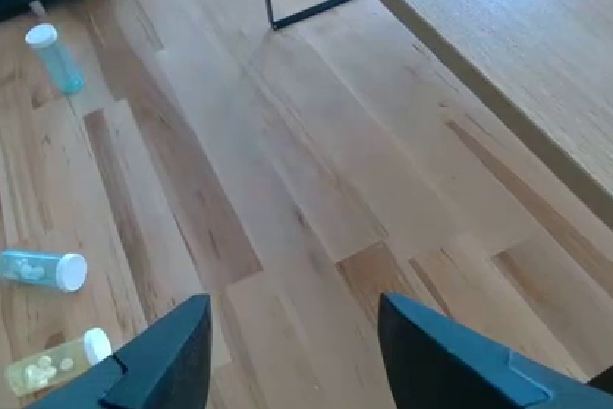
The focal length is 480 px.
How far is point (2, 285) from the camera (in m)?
0.362
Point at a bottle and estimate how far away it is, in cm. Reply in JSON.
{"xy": [53, 367], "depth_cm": 31.0}
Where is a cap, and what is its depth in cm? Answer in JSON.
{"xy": [69, 267], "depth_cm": 33.5}
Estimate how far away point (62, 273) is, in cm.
33.3
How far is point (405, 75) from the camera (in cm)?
40.8
